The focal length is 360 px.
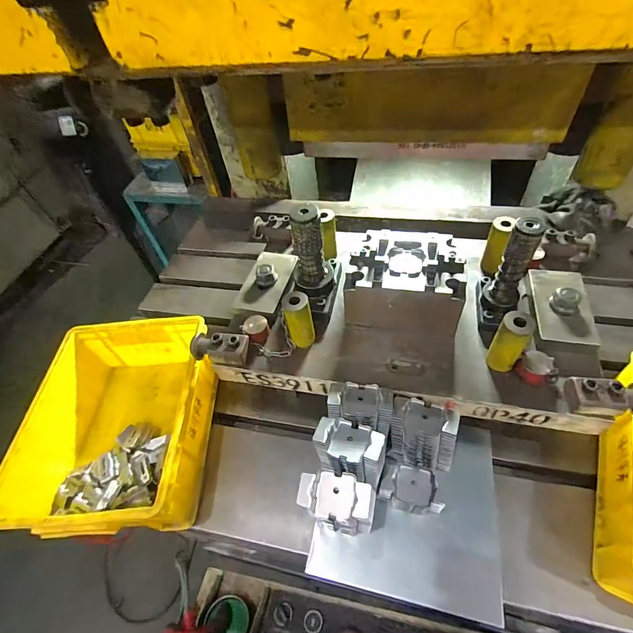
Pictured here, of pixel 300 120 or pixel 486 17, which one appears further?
pixel 300 120

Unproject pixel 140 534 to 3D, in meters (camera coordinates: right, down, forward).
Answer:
(-0.735, 0.918, 1.518)

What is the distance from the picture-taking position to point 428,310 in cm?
59.1

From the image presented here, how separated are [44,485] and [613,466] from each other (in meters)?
0.896

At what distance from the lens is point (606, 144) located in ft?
0.922

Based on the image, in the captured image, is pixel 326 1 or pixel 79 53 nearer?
pixel 326 1

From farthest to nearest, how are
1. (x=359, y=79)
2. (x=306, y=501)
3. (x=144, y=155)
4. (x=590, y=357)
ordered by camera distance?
(x=144, y=155)
(x=590, y=357)
(x=306, y=501)
(x=359, y=79)

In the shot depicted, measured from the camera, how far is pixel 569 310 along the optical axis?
0.550 m

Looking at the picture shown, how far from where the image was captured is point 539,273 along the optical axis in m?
0.619

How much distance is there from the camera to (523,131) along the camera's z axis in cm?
31.0

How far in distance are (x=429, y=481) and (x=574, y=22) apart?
0.530 metres

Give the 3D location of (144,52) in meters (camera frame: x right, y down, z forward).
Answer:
(-0.071, -0.109, 0.156)

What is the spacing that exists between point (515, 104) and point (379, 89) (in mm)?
113

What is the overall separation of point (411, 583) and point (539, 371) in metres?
0.348

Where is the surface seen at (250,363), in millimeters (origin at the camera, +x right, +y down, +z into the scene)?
(-107, 79, 598)

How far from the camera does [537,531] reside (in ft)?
1.702

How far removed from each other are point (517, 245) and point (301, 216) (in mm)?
305

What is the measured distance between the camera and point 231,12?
5.46 inches

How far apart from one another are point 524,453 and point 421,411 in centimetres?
21.7

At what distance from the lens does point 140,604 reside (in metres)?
1.403

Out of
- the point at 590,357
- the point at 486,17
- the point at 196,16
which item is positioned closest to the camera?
the point at 486,17

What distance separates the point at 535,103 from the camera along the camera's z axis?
29.2cm

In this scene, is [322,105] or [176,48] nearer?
[176,48]
